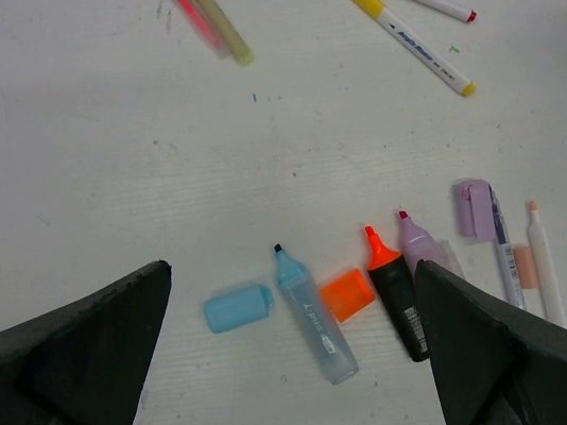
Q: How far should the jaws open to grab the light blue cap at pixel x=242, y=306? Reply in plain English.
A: Roughly 0.024 metres.
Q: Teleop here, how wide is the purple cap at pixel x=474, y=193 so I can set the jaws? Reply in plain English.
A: It's about 0.024 metres across.
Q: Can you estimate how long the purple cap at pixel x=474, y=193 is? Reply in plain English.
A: Maybe 0.043 metres.
